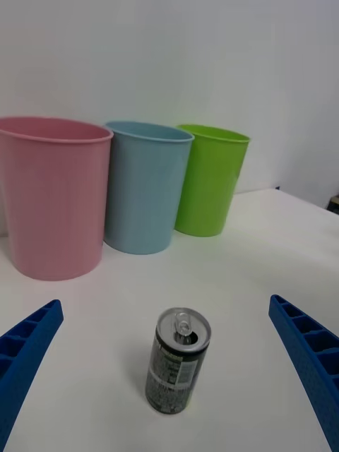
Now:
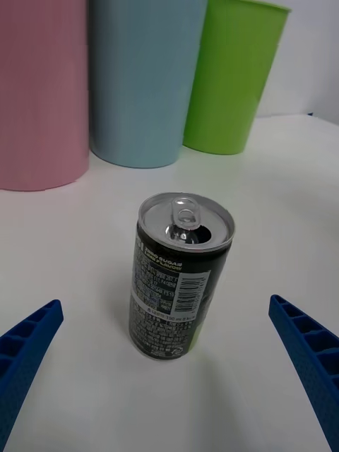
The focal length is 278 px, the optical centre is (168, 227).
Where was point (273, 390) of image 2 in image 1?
[241, 433]
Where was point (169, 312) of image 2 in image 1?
[174, 383]
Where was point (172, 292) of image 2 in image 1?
[176, 372]
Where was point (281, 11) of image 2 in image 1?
[243, 143]
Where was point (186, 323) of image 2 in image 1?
[184, 390]
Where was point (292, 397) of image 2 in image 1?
[253, 438]
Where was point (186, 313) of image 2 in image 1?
[184, 384]
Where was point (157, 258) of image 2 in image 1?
[169, 353]
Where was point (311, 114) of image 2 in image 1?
[278, 188]
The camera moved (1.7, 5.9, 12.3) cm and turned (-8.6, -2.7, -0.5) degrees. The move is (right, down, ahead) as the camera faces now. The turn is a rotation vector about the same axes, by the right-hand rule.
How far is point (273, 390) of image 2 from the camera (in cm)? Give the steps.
In image 1: (241, 433)
Lens distortion: small
Corrected for the turn = (241, 433) rotated by (8.6, 2.7, 0.5) degrees = (246, 377)
Shift in x = 246 - 273 = -27 px
Pixels from centre = 246 - 168 = 78 px
Depth = (focal length * move right - pixels from centre * move ahead) / shift = (278 * 1.7 - 78 * 12.3) / (-27) = (472.6 - 959.4) / (-27) = -486.8 / (-27) = 18.0 cm
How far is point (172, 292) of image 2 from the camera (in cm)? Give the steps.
In image 1: (176, 372)
Lens distortion: small
Corrected for the turn = (176, 372) rotated by (8.6, 2.7, 0.5) degrees = (187, 323)
Shift in y = 323 - 292 = 31 px
Pixels from centre = 323 - 227 = 96 px
Depth = (focal length * move down - pixels from centre * move ahead) / shift = (278 * 5.9 - 96 * 12.3) / 31 = (1640.2 - 1180.8) / 31 = 459.4 / 31 = 14.8 cm
